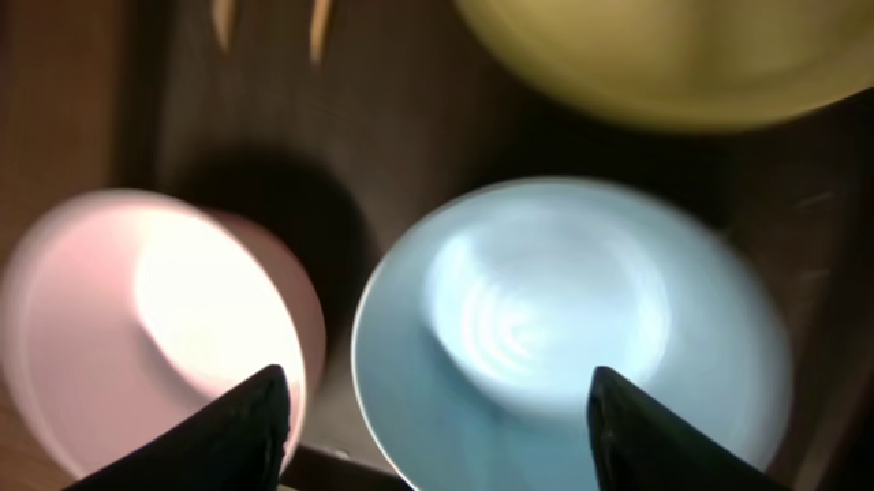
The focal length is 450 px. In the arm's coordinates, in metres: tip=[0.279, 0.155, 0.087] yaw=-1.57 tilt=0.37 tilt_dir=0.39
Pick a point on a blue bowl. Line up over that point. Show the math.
Blue bowl: pixel (635, 295)
Spot straight below the gripper: (465, 308)
Gap right in the picture ≈ 0.067 m
Gap up in the picture ≈ 0.008 m
Picture right, in the arm's axes = (cos(yaw), sin(yaw)) = (cos(-1.57), sin(-1.57)) = (0.001, -1.000)
Picture up, in the arm's axes = (-sin(yaw), cos(yaw)) = (1.000, 0.001)
Move = gap right × picture right + gap up × picture up = 0.067 × (0.001, -1.000) + 0.008 × (1.000, 0.001) = (0.008, -0.067) m
Goal = tip + move = (0.279, 0.155) + (0.008, -0.067) = (0.287, 0.088) m
Length of the move = √(0.008² + (-0.067)²) = 0.067 m
Lined up before moving (within 0.02 m)? 0.067 ≥ 0.02, so no
